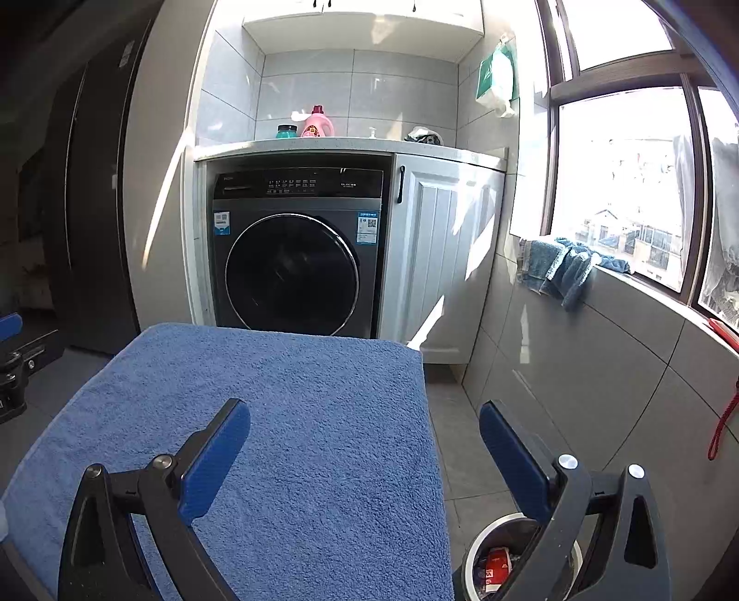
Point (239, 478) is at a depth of 258 millimeters.
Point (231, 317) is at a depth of 1010 millimeters.
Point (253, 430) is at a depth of 328 millimeters.
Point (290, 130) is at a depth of 1183 millimeters.
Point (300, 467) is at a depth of 285 millimeters.
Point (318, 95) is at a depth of 1174 millimeters.
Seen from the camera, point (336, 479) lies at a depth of 275 millimeters.
